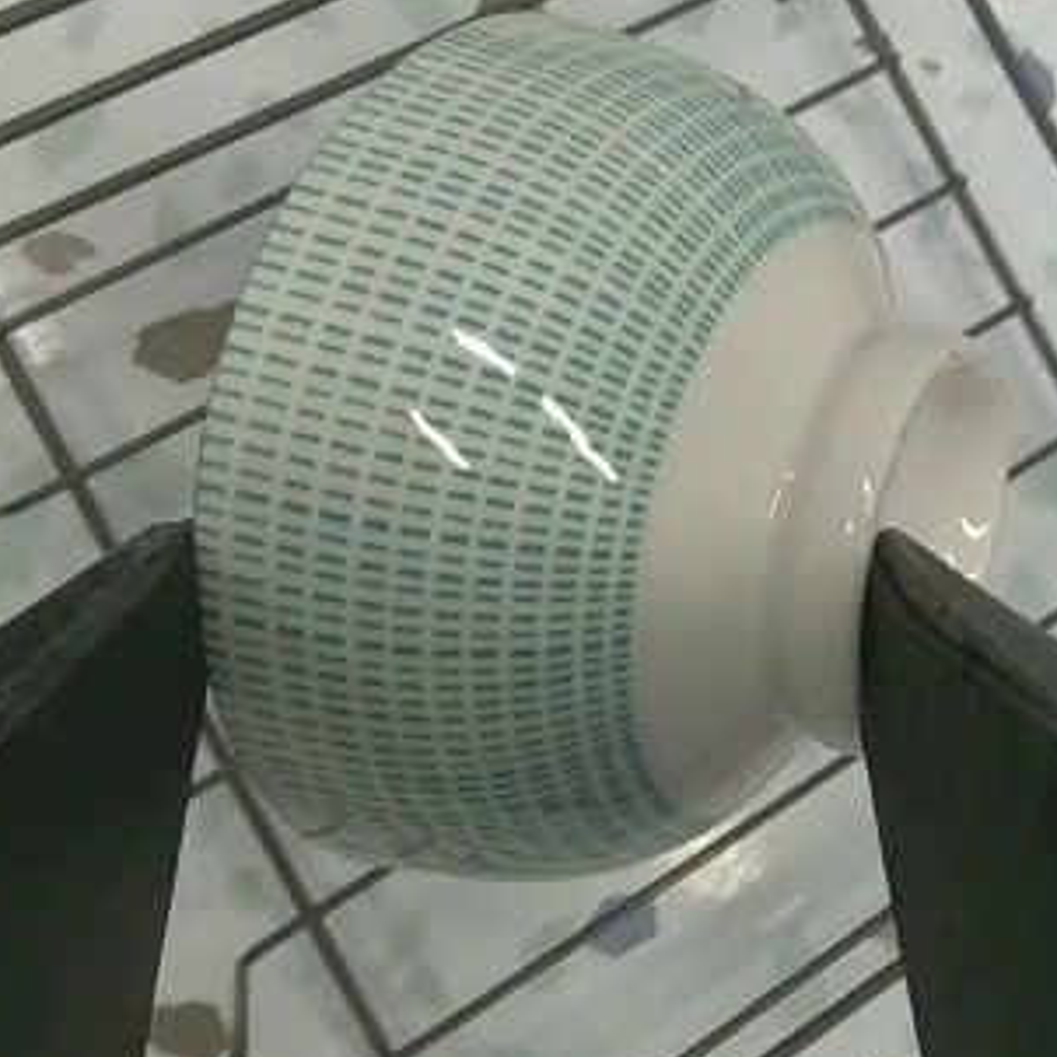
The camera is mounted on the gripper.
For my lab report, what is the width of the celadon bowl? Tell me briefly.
Around 74 mm across.
